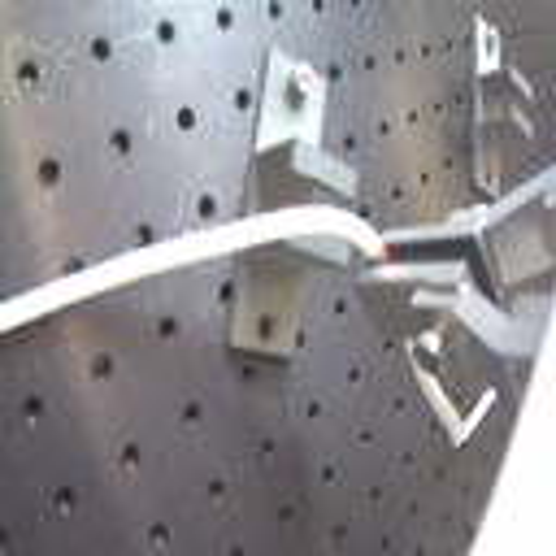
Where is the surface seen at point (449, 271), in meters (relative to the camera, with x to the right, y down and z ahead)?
(0.040, -0.002, 0.105)

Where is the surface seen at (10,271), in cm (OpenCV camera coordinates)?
(-7.9, -0.2, 11.8)

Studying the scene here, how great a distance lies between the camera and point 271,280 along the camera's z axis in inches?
6.61

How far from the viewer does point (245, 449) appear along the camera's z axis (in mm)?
166

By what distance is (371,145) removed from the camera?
20.3cm

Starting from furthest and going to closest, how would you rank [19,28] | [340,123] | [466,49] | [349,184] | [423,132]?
[466,49] > [423,132] > [340,123] > [349,184] > [19,28]

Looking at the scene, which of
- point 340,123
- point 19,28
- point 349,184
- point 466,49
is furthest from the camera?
point 466,49

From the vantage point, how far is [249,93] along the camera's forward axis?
166mm

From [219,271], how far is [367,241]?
0.181ft

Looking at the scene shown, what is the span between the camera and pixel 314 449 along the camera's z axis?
0.185m

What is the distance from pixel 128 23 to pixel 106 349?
0.264 feet

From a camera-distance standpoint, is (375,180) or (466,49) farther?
(466,49)

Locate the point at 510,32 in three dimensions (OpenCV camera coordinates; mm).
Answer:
(172, -142, 297)

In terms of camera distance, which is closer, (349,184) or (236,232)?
(236,232)

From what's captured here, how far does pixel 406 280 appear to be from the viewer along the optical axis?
11.5 centimetres

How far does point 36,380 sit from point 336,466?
0.126 metres

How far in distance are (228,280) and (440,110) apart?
15.0 cm

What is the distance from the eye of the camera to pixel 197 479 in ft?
0.505

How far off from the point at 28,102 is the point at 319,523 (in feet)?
0.544

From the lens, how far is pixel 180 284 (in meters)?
0.150

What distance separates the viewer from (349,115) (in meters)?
0.195

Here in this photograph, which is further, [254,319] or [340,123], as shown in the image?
[340,123]
